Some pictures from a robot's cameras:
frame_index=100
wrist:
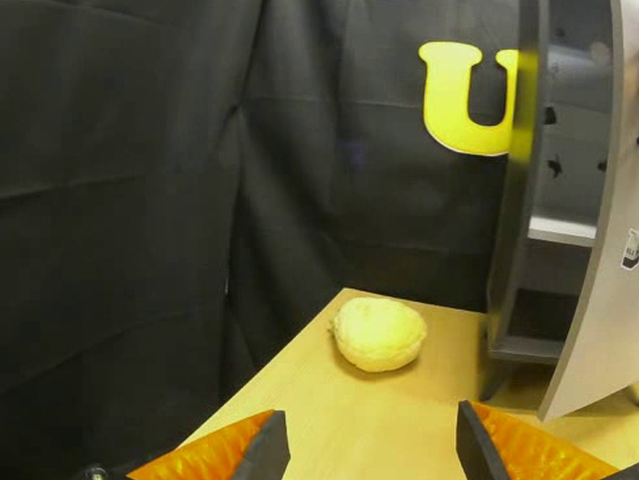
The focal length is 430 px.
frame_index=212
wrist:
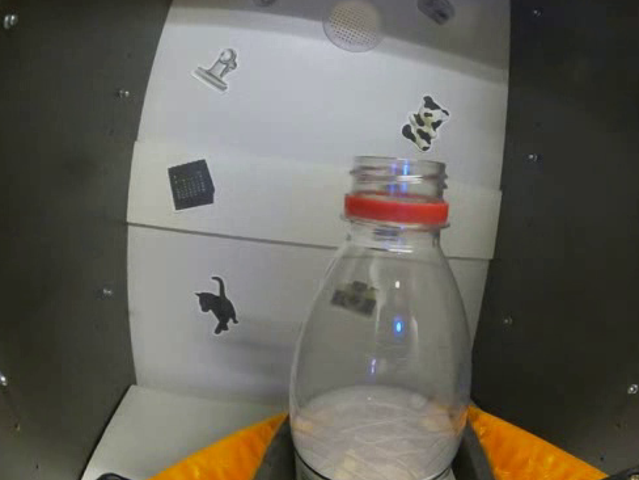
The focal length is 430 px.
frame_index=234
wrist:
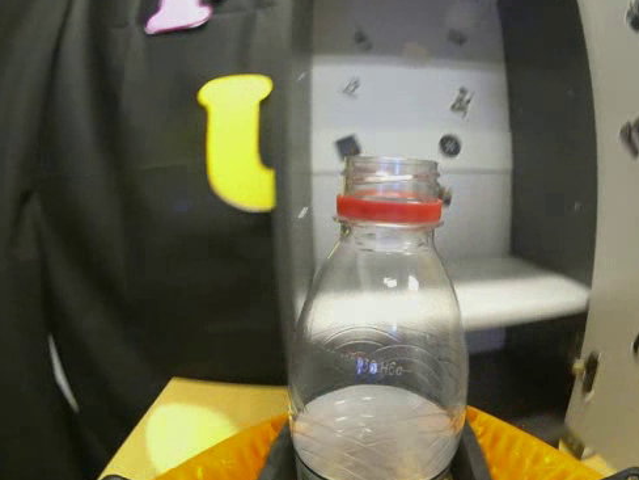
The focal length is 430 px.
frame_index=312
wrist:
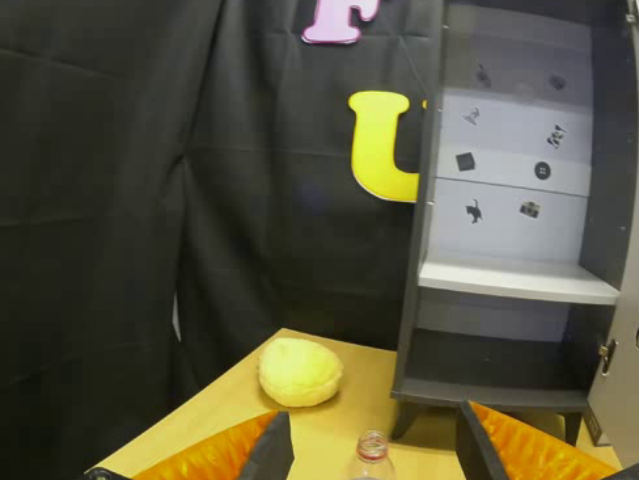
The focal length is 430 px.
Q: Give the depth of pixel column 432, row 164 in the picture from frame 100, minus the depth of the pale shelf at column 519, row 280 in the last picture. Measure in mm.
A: 412 mm
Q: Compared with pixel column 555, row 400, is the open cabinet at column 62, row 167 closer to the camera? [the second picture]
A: Yes
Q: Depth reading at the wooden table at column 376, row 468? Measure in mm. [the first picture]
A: ~533 mm
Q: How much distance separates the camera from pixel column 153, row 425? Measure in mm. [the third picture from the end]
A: ~298 mm
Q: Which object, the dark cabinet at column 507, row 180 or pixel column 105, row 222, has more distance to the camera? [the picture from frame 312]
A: Pixel column 105, row 222
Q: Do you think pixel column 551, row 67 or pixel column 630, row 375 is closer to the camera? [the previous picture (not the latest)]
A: Pixel column 630, row 375
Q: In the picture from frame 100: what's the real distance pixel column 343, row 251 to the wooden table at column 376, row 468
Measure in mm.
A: ~734 mm
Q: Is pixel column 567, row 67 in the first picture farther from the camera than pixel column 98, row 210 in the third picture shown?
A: No
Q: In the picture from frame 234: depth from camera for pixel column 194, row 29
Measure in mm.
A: ~842 mm
